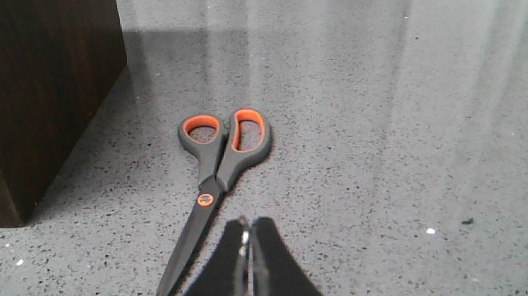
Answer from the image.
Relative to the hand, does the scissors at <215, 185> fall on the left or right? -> Left
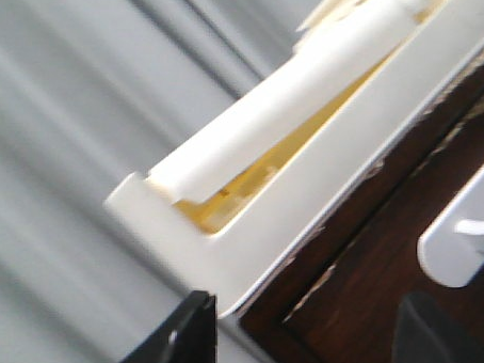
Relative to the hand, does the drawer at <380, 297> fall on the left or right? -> Right
